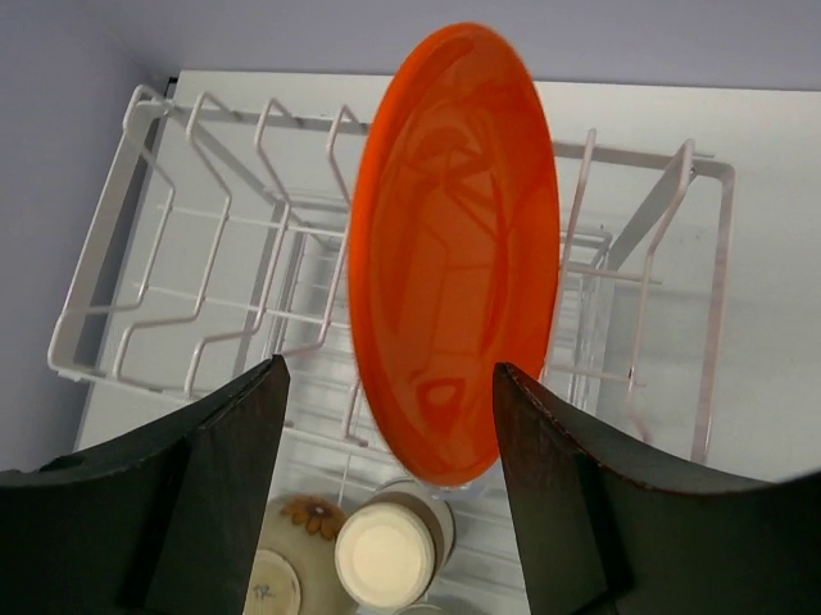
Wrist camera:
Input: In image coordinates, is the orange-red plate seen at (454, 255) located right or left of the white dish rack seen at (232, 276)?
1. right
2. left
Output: 1
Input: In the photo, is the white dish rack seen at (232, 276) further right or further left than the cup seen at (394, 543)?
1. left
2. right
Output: 1
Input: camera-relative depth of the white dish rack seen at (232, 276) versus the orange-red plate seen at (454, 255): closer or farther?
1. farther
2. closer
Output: 1
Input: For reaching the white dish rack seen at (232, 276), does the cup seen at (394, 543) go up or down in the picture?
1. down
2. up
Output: 2
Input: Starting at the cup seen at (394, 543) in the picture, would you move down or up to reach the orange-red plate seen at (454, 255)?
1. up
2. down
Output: 1
